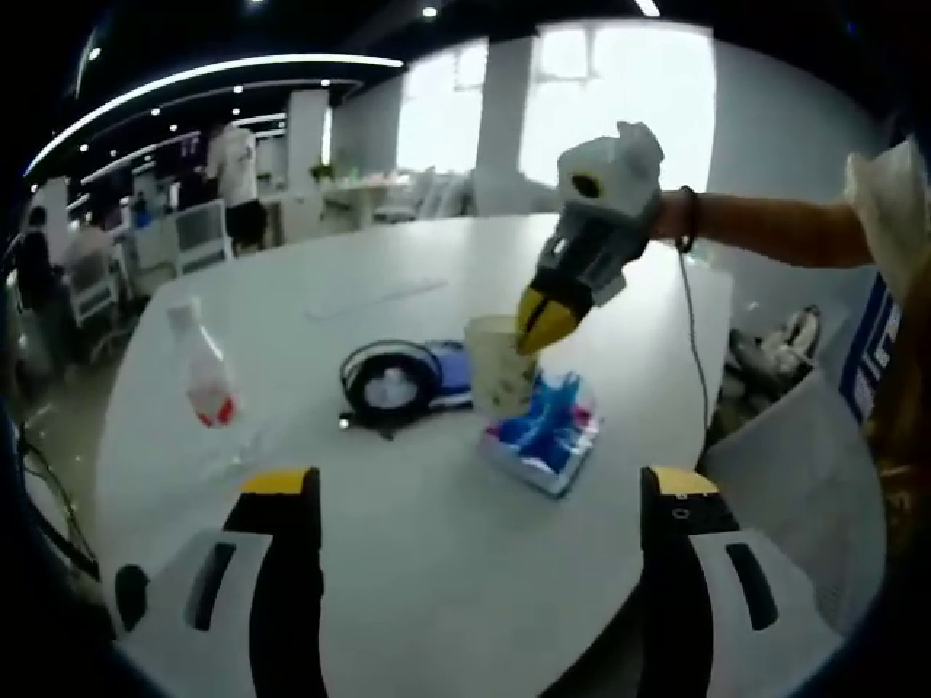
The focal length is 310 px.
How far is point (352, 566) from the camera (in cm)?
17.9
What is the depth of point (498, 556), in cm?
20.3
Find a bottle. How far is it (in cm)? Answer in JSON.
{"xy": [214, 374], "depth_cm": 18.6}
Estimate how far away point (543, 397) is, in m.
0.350
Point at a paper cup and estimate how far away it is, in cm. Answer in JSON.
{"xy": [502, 374], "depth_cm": 24.6}
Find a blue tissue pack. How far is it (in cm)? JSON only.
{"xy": [541, 447], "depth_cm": 27.9}
